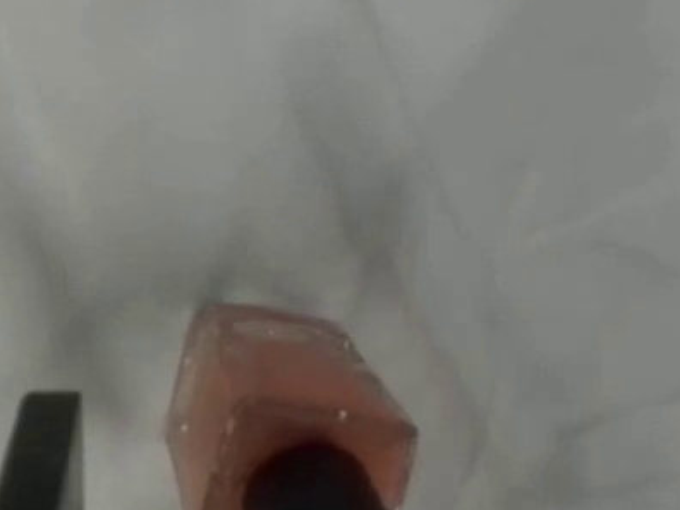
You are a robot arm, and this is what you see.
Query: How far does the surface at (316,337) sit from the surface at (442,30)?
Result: 5.3 centimeters
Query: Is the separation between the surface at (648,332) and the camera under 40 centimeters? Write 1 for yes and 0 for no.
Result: 1
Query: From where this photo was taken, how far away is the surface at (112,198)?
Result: 20.0 centimeters
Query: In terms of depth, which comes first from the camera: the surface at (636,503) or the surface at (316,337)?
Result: the surface at (316,337)
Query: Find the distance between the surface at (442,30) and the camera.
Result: 20.5 centimeters
